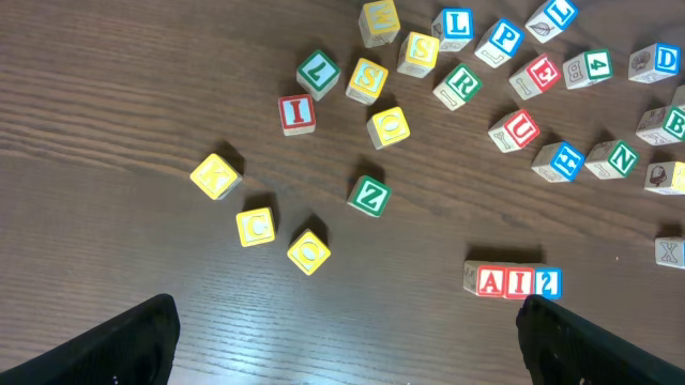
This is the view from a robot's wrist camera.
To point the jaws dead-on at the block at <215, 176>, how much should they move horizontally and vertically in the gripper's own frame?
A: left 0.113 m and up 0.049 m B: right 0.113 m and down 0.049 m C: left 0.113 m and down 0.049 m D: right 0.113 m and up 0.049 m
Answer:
C
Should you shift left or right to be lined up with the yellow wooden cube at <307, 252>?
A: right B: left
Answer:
B
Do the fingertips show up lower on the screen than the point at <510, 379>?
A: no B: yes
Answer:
A
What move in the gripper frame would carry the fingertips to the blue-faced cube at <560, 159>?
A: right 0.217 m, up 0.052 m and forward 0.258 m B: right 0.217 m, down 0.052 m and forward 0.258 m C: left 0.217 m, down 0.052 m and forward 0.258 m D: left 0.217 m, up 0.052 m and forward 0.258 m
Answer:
B
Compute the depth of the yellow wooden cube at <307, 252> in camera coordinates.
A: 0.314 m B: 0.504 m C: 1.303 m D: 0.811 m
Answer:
A
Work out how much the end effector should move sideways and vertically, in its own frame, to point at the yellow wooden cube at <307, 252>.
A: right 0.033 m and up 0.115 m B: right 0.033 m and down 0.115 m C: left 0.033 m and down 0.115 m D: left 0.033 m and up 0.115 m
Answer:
C
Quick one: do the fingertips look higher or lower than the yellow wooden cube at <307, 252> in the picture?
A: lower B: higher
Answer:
A
